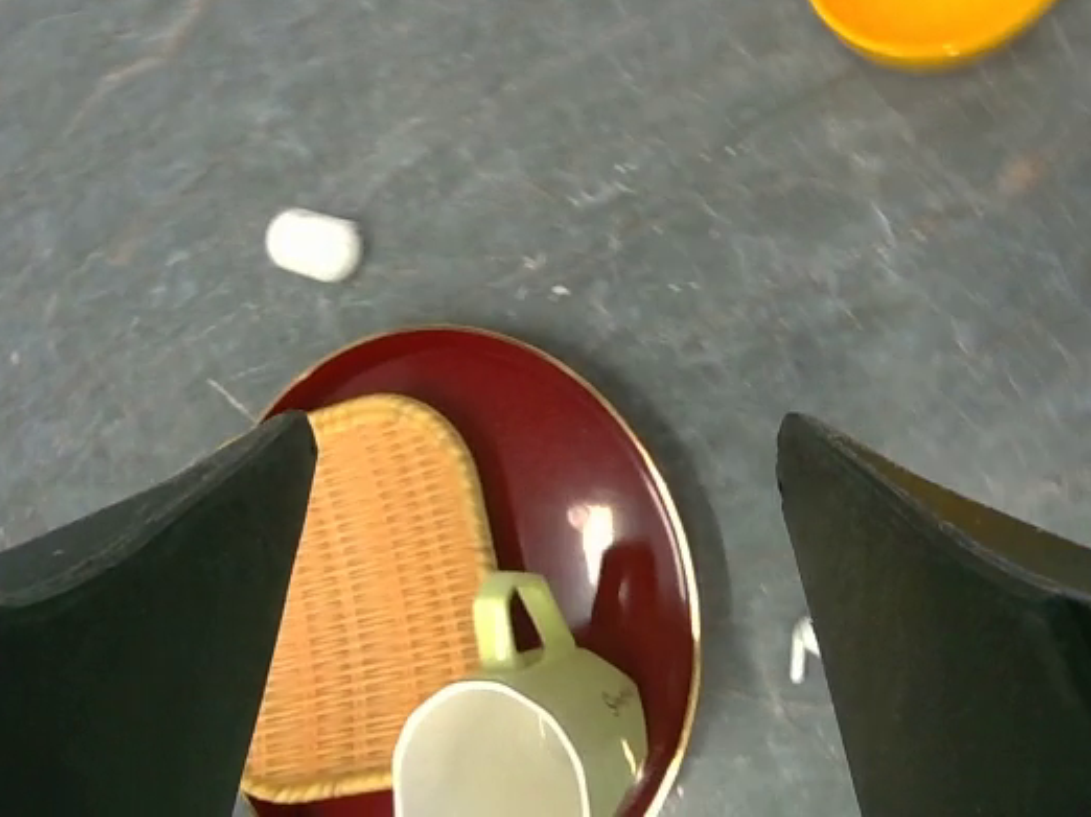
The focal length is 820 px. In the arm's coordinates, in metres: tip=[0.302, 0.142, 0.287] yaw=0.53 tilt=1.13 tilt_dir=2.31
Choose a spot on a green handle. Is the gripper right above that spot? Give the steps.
Green handle: pixel (496, 638)
Where the gripper would land: (777, 470)
Gap right in the image: about -0.098 m
Gap up in the image: about -0.066 m
Image right, in the arm's axes = (cos(yaw), sin(yaw)) = (cos(0.53), sin(0.53)) = (0.863, 0.506)
Image up, in the arm's axes = (-sin(yaw), cos(yaw)) = (-0.506, 0.863)
Move = gap right * image right + gap up * image up = -0.098 * (0.863, 0.506) + (-0.066) * (-0.506, 0.863) = (-0.051, -0.107) m
Goal = tip + move = (0.302, 0.142) + (-0.051, -0.107) = (0.251, 0.035) m
Length of the move = sqrt((-0.051)^2 + (-0.107)^2) = 0.119 m
Lined up (within 0.02 m)? 0.119 >= 0.02, so no
